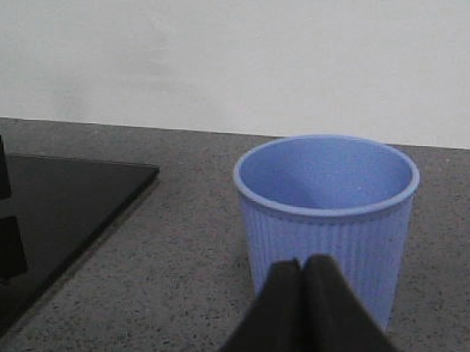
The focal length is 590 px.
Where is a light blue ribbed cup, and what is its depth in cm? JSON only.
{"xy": [331, 195], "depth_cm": 29.9}
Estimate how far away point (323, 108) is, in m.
0.573
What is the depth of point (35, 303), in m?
0.344
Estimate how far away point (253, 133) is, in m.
0.595
